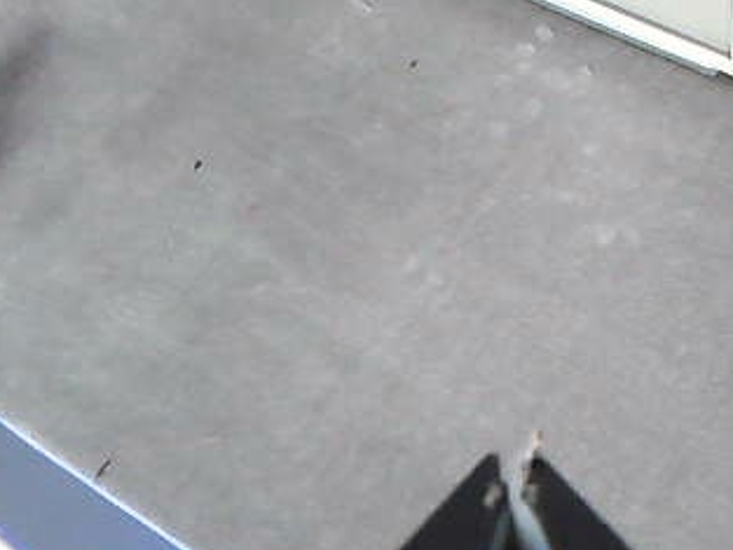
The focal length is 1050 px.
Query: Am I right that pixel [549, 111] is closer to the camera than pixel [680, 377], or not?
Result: no
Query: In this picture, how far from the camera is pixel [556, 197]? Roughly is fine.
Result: roughly 49 cm
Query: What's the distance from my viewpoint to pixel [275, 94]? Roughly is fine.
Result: roughly 57 cm
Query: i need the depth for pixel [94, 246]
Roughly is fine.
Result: roughly 56 cm
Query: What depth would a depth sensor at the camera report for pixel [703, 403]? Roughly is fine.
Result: roughly 43 cm
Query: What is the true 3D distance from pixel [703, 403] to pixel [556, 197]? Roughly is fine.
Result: roughly 12 cm
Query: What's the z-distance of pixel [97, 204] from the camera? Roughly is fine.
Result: roughly 57 cm
